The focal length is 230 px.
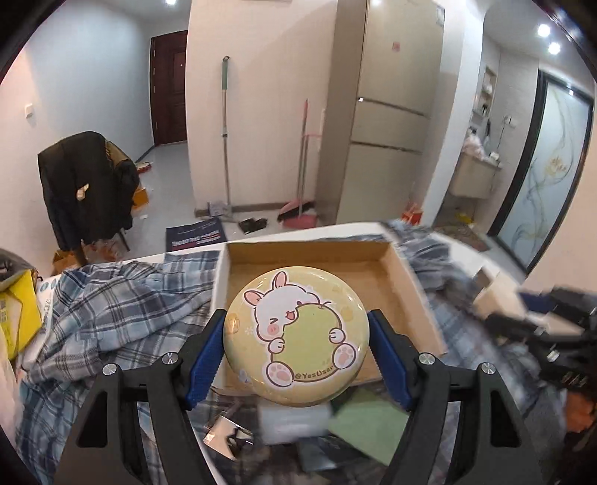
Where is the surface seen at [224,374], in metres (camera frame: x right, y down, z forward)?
(-0.072, 0.118, 0.190)

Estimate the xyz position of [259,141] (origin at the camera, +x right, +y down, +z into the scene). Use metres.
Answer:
(-0.265, -0.744, 1.410)

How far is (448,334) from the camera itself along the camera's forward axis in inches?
10.06

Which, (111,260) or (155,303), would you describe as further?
(111,260)

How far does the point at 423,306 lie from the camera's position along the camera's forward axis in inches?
9.51

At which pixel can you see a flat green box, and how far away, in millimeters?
(369,422), 158 millimeters

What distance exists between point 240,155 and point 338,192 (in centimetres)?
70.7

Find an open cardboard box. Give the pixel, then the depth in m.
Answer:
(310, 254), 0.314 m

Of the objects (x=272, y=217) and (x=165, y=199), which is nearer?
(x=272, y=217)

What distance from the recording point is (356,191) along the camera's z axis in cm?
131.3

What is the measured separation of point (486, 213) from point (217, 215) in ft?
8.969

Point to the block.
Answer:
(496, 295)

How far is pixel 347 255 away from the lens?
32.4 centimetres

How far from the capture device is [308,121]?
1.391 meters

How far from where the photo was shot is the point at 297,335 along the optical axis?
0.094 meters

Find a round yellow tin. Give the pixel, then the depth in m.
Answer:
(299, 325), 0.096 m

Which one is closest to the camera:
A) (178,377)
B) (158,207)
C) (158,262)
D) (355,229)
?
(178,377)

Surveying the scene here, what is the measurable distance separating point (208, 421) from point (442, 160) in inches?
72.21

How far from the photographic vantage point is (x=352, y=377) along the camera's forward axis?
3.37 inches

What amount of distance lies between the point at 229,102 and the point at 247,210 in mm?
840

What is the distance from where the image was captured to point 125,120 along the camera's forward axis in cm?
202.4
